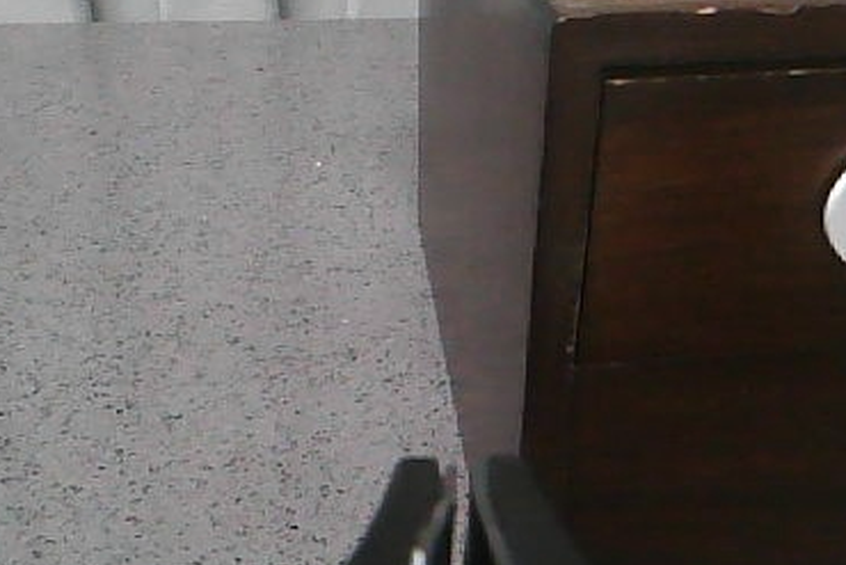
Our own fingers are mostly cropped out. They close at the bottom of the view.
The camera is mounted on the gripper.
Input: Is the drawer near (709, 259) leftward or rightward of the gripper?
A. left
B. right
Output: B
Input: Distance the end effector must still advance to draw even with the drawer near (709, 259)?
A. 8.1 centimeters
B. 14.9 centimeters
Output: B
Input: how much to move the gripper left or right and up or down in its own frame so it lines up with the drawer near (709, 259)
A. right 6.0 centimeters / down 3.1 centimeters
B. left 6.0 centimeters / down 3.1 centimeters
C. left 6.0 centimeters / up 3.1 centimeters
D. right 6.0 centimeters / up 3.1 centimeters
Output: A
